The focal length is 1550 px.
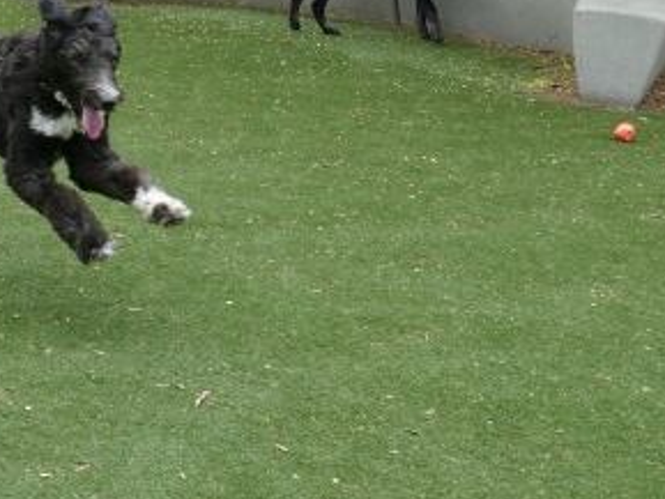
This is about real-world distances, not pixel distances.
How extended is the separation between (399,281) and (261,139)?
2679mm

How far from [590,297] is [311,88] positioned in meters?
4.47

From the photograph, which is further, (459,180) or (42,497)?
(459,180)

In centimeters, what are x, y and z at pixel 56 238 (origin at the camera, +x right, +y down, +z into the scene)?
(-122, -5, 681)

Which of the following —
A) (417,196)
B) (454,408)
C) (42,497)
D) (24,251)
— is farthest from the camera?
(417,196)

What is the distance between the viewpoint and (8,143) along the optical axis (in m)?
5.88

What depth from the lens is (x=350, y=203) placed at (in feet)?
25.3

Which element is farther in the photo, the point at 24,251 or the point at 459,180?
the point at 459,180

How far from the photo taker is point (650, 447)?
5067 millimetres

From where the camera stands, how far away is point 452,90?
1091 centimetres

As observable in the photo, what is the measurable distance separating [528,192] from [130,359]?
3337 mm

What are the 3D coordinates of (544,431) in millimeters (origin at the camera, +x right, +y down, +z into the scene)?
(666, 577, 5117)

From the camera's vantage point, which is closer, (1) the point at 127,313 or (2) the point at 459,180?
(1) the point at 127,313

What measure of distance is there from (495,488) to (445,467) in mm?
178

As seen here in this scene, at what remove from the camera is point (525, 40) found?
42.1 ft

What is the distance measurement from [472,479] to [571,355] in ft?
4.07

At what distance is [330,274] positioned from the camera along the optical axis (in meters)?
6.57

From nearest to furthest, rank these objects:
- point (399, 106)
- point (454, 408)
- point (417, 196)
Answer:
point (454, 408)
point (417, 196)
point (399, 106)

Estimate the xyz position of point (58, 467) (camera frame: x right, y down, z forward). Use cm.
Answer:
(-80, 64, 453)

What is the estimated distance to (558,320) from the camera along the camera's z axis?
6196mm

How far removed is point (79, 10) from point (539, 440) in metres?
2.27

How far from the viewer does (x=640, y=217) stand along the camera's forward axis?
7861mm

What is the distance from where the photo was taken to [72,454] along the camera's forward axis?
4.63 meters
